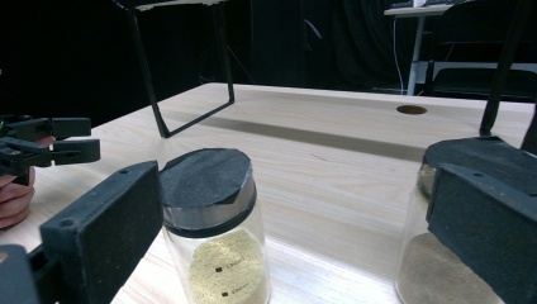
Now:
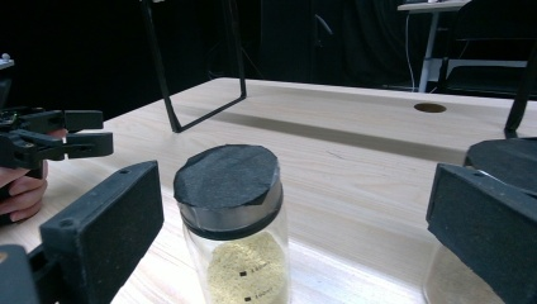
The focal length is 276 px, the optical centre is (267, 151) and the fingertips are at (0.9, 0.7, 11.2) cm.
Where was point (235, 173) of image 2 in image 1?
[210, 175]
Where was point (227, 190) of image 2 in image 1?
[201, 191]
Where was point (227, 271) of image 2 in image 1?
[208, 270]
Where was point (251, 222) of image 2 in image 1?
[224, 220]
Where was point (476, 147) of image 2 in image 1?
[434, 147]
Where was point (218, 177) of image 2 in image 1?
[193, 179]
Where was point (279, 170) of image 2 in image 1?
[251, 171]
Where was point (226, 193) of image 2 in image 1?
[199, 193]
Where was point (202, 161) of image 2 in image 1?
[179, 164]
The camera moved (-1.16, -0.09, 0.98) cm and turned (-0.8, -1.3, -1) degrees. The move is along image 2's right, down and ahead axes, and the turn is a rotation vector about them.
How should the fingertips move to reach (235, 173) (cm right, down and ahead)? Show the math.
In image 1: (210, 175)
Lens distortion: small
With the camera's turn undone = (210, 175) rotated by (0.8, 1.3, 1) degrees = (216, 170)
Disparity in x = 216 - 235 = -19 px
Pixels from centre = 216 - 267 = -51 px
Depth = (focal length * move right - pixels from centre * move ahead) / disparity = (276 * (-1.16) - (-51) * 0.98) / (-19) = (-320.16 - (-49.98)) / (-19) = -270.18 / (-19) = 14.2 cm
Right of the camera = (x - centre x) * depth / focal length = (235 - 267) * 14.2 / 276 = -1.6 cm
Down from the camera = (y - centre y) * depth / focal length = (173 - 151) * 14.2 / 276 = 1.1 cm
Offset = (right, down, depth) - fingertips = (-1.6, 1.1, 14.2) - (0.9, 0.7, 11.2) = (-2.5, 0.4, 3.0) cm
Between the fingers? no
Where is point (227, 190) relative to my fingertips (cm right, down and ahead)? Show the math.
In image 1: (201, 191)
Lens distortion: small
With the camera's turn undone = (201, 191) rotated by (0.8, 1.3, 1) degrees = (207, 186)
Disparity in x = 207 - 227 = -20 px
Pixels from centre = 207 - 267 = -60 px
Depth = (focal length * move right - pixels from centre * move ahead) / disparity = (276 * (-1.16) - (-60) * 0.98) / (-20) = (-320.16 - (-58.8)) / (-20) = -261.36 / (-20) = 13.1 cm
Right of the camera = (x - centre x) * depth / focal length = (227 - 267) * 13.1 / 276 = -1.9 cm
Down from the camera = (y - centre y) * depth / focal length = (190 - 151) * 13.1 / 276 = 1.9 cm
Offset = (right, down, depth) - fingertips = (-1.9, 1.9, 13.1) - (0.9, 0.7, 11.2) = (-2.8, 1.2, 1.9) cm
Between the fingers? maybe
